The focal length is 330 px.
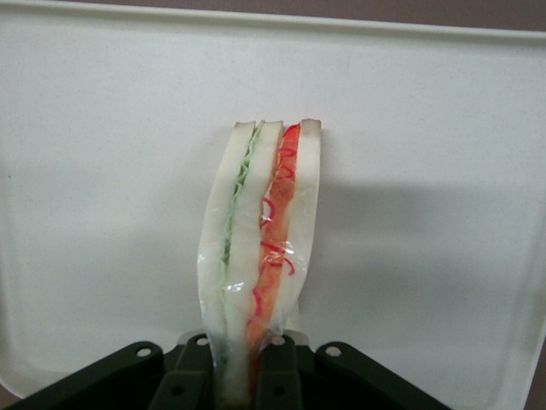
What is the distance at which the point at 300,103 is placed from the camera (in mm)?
193

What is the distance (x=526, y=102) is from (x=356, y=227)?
11.9 cm

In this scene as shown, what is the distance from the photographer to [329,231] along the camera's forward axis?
8.29 inches

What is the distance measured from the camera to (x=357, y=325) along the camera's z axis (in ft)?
0.739

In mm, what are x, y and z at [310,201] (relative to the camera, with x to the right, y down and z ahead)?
(14, -3, 135)

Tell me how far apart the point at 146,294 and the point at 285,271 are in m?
0.146

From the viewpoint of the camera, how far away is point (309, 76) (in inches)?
7.47

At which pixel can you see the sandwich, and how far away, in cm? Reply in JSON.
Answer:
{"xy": [260, 248], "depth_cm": 12.3}

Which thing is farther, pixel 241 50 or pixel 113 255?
pixel 113 255

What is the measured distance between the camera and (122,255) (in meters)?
0.222

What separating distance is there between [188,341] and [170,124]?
0.133 m

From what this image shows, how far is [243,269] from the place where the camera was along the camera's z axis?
0.118m

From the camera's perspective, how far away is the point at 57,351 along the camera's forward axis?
0.243 metres

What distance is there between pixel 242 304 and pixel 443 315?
16.8 centimetres

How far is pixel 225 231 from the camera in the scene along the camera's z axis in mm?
125

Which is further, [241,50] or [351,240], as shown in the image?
[351,240]

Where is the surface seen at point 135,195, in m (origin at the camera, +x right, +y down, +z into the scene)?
(-0.090, -0.009, 0.212)

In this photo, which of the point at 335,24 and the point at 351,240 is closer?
the point at 335,24

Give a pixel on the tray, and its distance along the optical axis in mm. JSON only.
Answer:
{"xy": [444, 171], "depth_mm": 198}
